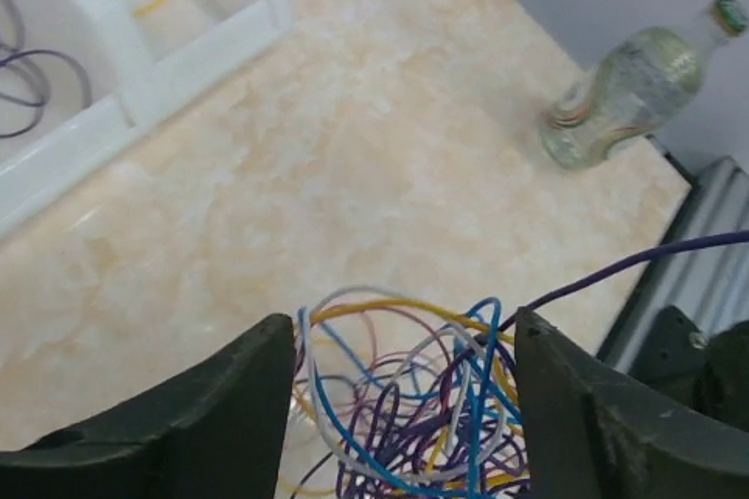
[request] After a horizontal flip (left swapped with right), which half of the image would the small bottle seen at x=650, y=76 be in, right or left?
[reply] left
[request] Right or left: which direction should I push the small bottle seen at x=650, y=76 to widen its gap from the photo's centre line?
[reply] right
